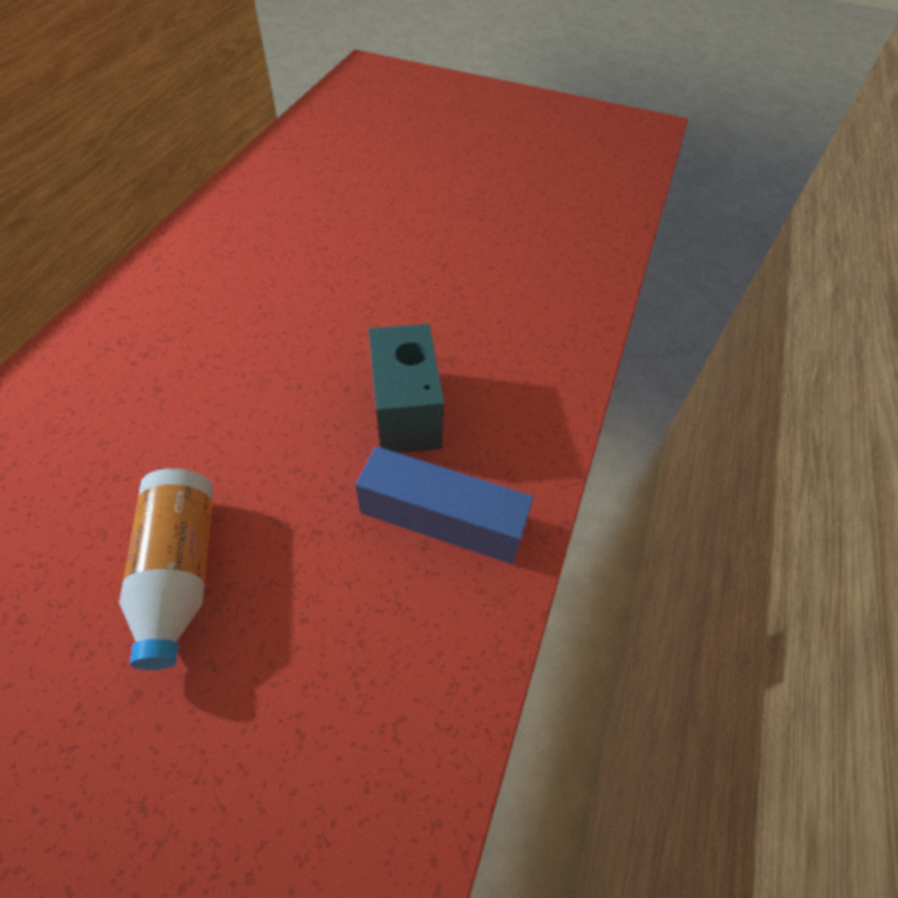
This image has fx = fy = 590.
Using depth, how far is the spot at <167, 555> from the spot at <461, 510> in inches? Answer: 8.8 inches
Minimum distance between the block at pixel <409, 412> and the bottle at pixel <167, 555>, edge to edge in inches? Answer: 5.8 inches
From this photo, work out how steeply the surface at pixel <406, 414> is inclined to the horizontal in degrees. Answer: 88°
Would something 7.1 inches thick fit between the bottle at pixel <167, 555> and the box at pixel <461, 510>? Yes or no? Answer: No
